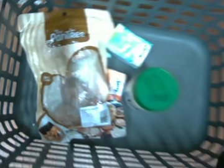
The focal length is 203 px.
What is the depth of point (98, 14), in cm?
33.8
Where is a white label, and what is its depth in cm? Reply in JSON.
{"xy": [95, 114], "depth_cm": 33.6}
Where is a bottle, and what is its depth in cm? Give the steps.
Pixel: (157, 89)
Endpoints: (125, 89), (178, 89)
Apparent span = 178 − 125 = 53 px
Actual span ≈ 8.4 cm
Depth = focal length × actual span ÷ apparent span = 203 × 8.4 ÷ 53 = 32.2 cm
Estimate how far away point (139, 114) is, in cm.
37.8
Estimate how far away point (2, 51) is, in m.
0.288
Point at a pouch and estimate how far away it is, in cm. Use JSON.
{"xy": [72, 73], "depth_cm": 32.7}
